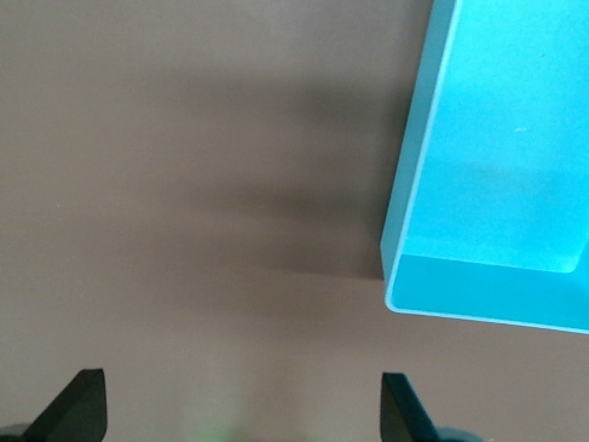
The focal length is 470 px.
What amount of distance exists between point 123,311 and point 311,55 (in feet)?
1.217

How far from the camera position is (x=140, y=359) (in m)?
0.596

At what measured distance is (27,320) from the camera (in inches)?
22.59

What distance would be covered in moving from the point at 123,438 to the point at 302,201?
1.450 feet

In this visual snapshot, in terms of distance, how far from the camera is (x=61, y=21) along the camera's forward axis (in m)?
0.430

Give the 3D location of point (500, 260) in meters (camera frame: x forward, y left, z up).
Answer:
(0.526, -0.228, -0.044)

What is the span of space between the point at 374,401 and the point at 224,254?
284 millimetres

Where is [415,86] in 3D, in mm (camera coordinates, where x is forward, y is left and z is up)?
(447, -115, 128)

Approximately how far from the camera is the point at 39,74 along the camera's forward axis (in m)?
0.451

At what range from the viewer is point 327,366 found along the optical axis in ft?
1.953

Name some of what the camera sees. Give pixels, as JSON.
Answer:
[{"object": "box", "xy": [422, 164]}]

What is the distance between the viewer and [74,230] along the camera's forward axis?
0.521m

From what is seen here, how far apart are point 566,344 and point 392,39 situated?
1.383ft

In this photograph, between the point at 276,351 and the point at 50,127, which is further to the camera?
the point at 276,351

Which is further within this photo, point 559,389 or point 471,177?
point 559,389

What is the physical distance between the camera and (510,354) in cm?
58.3

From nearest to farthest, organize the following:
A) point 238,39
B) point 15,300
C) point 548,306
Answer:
1. point 238,39
2. point 548,306
3. point 15,300

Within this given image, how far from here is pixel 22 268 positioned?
54.2 centimetres
